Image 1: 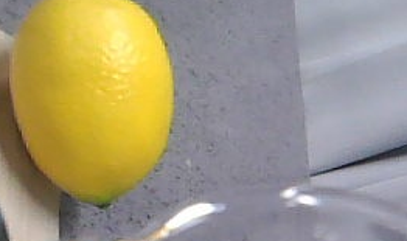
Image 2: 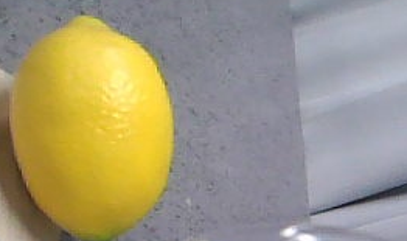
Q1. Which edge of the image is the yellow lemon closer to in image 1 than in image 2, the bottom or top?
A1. top

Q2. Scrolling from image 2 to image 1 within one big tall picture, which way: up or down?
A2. down

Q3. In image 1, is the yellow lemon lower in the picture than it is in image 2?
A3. no

